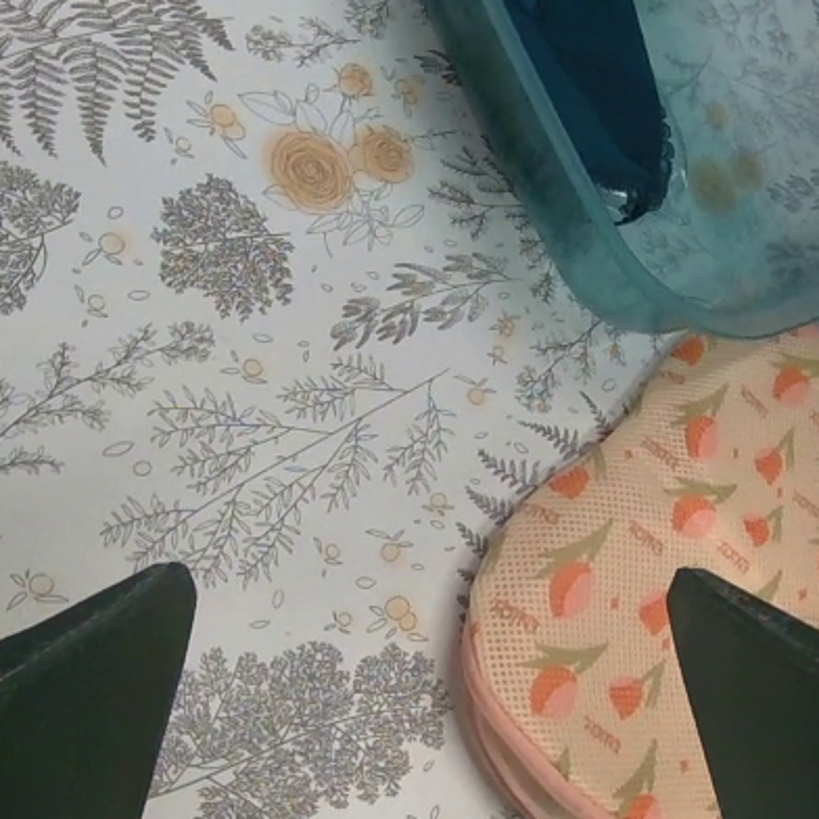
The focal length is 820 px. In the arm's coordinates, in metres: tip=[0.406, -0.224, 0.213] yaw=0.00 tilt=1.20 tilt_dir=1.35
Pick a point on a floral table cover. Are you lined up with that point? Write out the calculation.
Floral table cover: pixel (168, 272)
Going straight down, the gripper lands at: (192, 645)
Offset right in the image ~ -0.024 m
Offset up in the image ~ 0.147 m
Image right, in the arm's axes = (cos(yaw), sin(yaw)) = (cos(0.00), sin(0.00)) = (1.000, 0.000)
Image up, in the arm's axes = (-sin(yaw), cos(yaw)) = (0.000, 1.000)
Move = offset right * image right + offset up * image up = -0.024 * (1.000, 0.000) + 0.147 * (0.000, 1.000) = (-0.024, 0.147) m
Target = tip + move = (0.406, -0.224) + (-0.024, 0.147) = (0.382, -0.077) m
Distance to move = sqrt((-0.024)**2 + 0.147**2) = 0.149 m
Lined up (within 0.02 m)? 0.149 >= 0.02, so no
